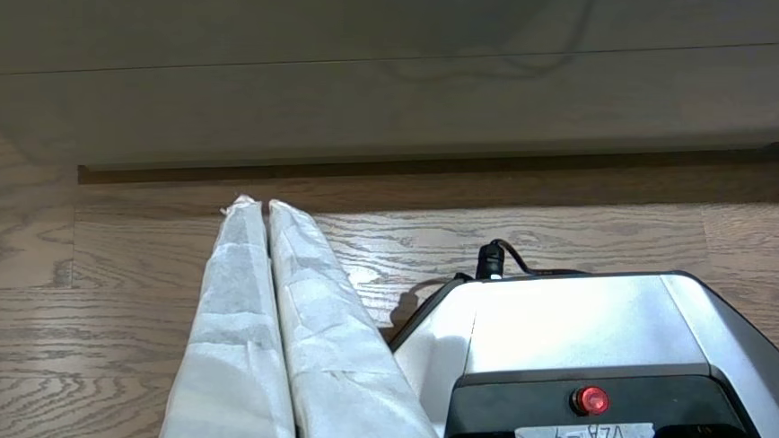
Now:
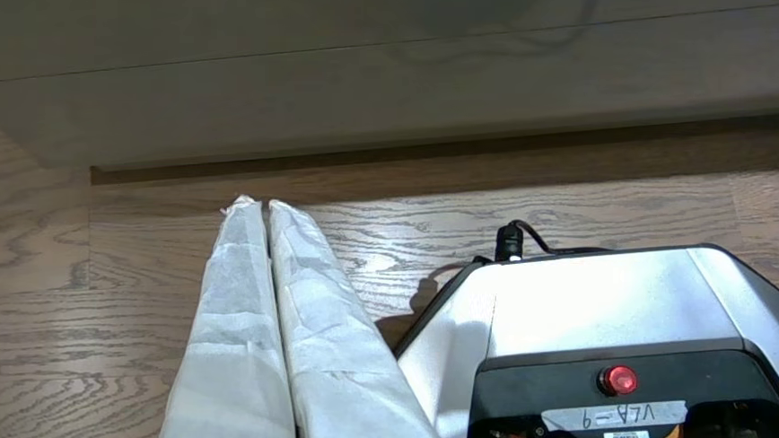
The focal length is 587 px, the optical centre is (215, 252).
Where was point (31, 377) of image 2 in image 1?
[8, 374]
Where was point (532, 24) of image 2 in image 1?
[522, 49]
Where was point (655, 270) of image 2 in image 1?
[629, 295]
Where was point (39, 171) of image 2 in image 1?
[27, 168]
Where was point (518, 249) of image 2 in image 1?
[498, 268]
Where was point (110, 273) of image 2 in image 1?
[93, 273]
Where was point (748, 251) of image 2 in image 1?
[717, 280]
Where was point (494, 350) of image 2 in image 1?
[472, 366]
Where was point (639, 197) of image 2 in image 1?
[616, 222]
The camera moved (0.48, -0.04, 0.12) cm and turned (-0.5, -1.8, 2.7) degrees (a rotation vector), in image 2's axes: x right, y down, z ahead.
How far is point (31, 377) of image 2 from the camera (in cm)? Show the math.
In image 1: (8, 374)
Lens distortion: small
Without the rotation = (8, 374) rotated by (0.5, 1.8, -2.7) degrees = (35, 376)
Disparity in x = 35 - 31 = 4 px, too small to triangulate
Depth ~ 85.5 cm
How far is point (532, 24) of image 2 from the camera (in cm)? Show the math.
In image 1: (522, 49)
Lens distortion: small
Without the rotation = (522, 49) rotated by (0.5, 1.8, -2.7) degrees = (537, 25)
Disparity in x = 537 - 532 = 5 px, too small to triangulate
Depth ~ 52.0 cm
